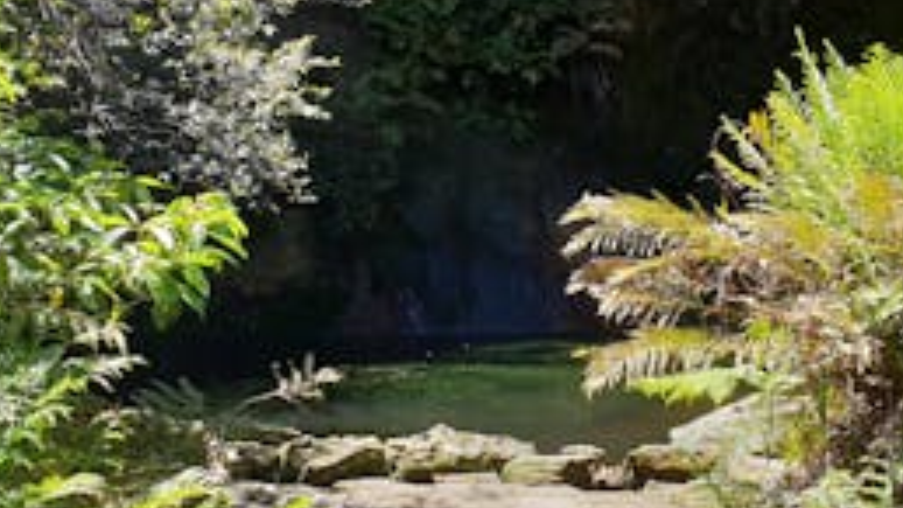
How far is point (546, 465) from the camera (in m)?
5.26
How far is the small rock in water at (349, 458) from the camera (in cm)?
542.6
